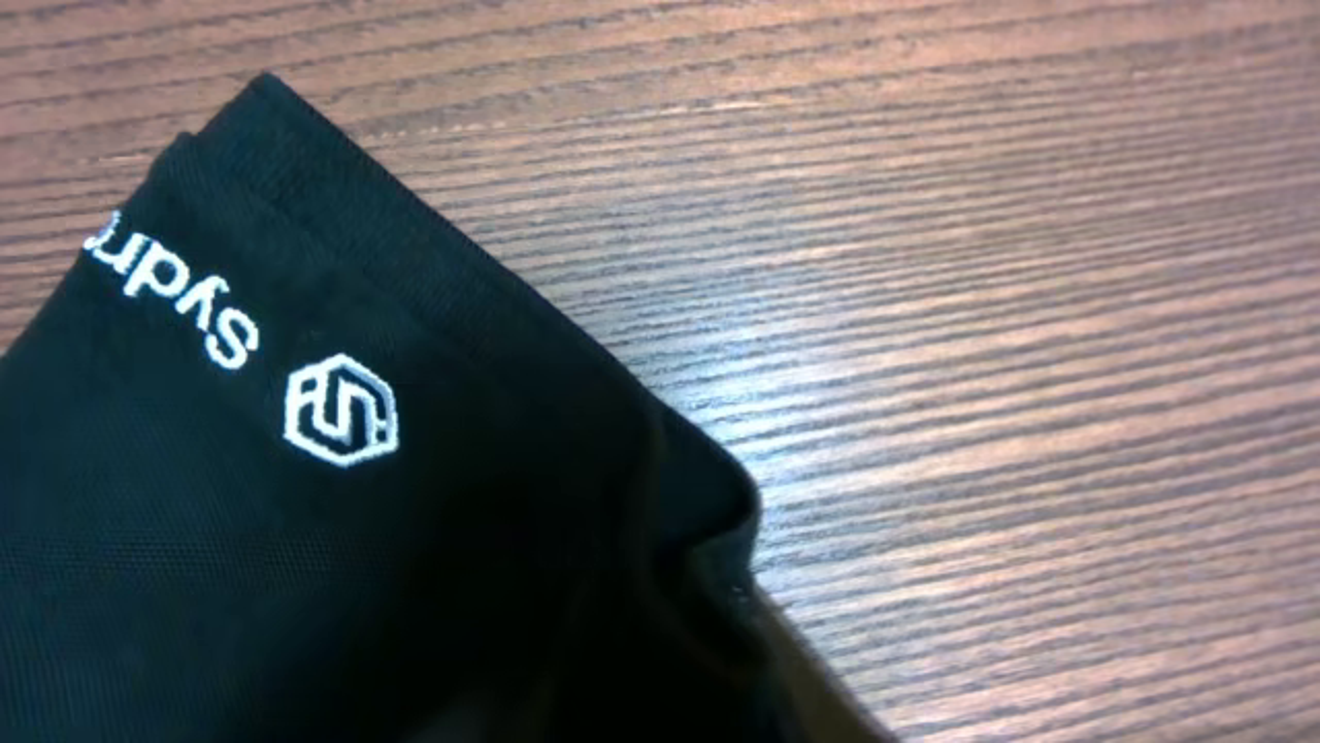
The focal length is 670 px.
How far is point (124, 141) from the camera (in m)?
0.120
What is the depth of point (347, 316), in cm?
11.0
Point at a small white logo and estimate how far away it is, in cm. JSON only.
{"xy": [337, 382], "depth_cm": 10.9}
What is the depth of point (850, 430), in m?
0.125
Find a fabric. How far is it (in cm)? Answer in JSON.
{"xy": [374, 527], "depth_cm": 10.6}
